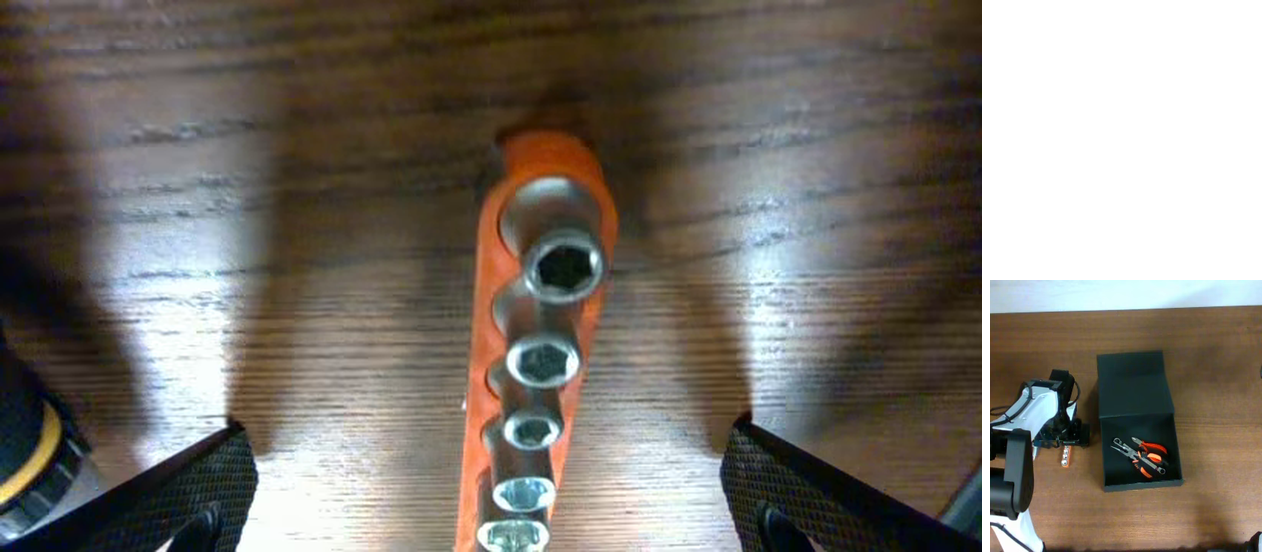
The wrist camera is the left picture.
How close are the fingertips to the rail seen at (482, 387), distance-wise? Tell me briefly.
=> Approximately 2.8 cm.
